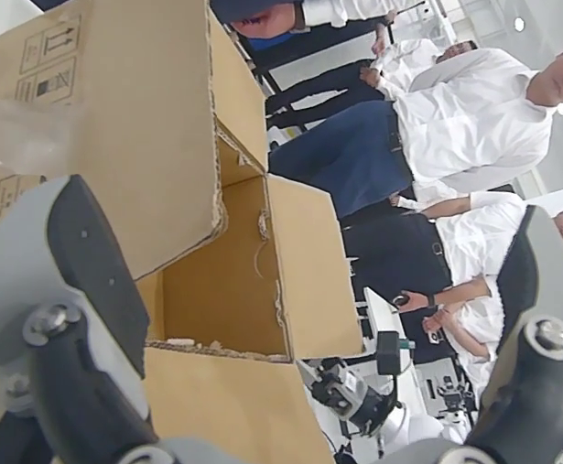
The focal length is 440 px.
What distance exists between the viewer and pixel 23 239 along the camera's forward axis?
0.086 metres

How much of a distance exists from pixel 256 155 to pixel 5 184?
12.47 inches

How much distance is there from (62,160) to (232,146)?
0.265 meters

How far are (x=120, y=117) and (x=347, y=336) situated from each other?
40.6 cm

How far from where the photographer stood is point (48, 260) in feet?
0.274

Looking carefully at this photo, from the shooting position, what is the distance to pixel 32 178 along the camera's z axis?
247 millimetres

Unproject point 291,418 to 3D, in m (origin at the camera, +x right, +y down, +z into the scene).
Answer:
(0.009, 0.159, 0.387)

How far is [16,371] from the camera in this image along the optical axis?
0.275 ft

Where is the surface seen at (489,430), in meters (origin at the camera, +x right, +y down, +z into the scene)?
(0.032, 0.031, 0.068)

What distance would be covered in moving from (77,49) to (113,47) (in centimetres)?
5.1

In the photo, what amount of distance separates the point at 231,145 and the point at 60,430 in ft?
1.411

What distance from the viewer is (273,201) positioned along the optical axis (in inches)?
21.51

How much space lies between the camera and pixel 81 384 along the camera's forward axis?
0.073m

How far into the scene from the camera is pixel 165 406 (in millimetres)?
249

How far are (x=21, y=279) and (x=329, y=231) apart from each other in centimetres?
52.8

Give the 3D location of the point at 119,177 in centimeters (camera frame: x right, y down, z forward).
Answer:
(-7.3, -2.5, 20.0)

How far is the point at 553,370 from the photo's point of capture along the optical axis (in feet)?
0.237

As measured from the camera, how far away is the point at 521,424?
2.64 inches
